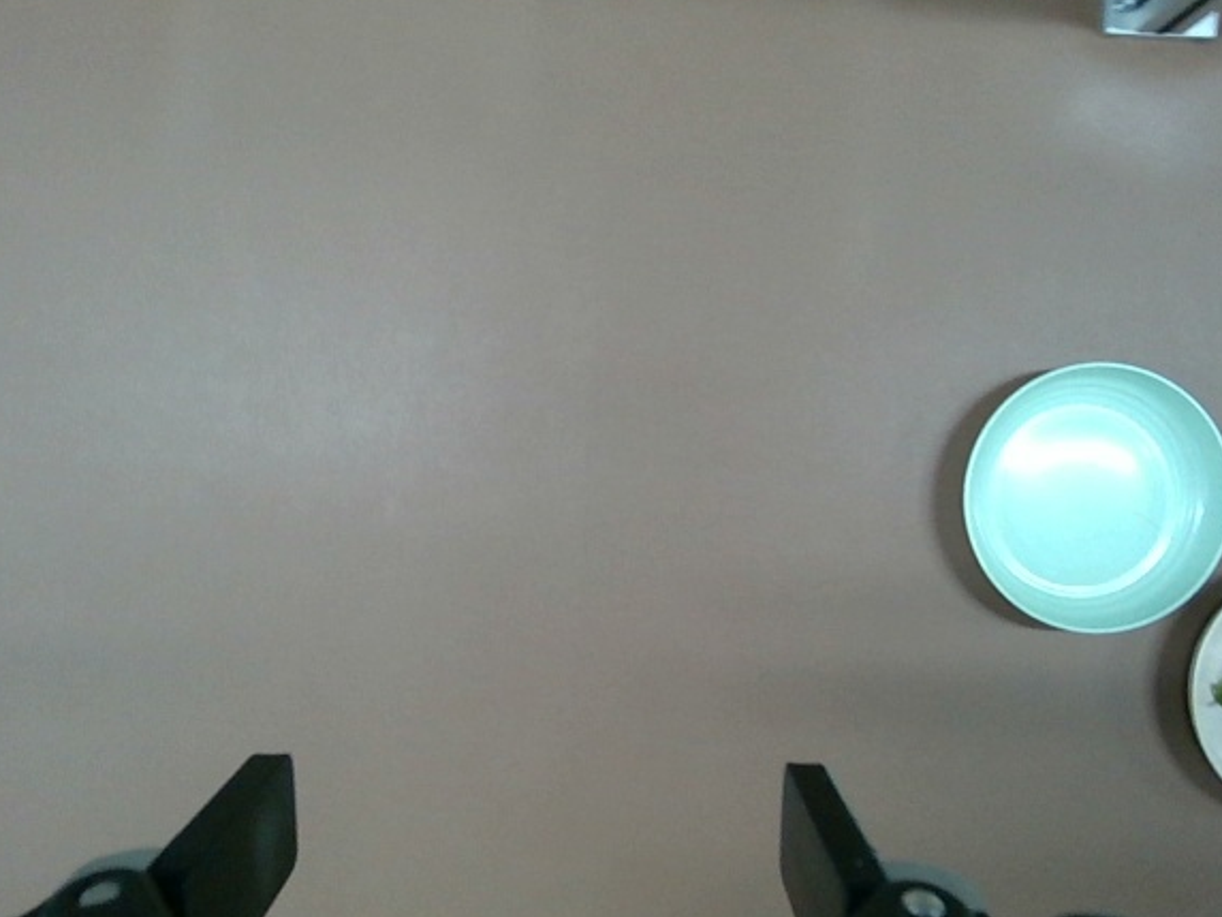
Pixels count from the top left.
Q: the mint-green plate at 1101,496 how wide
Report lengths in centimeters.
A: 20 cm
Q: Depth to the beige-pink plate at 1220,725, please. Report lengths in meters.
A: 0.62 m
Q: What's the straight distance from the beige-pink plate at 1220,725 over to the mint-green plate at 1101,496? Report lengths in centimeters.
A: 20 cm
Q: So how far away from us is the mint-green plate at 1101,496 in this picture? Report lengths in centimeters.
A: 62 cm
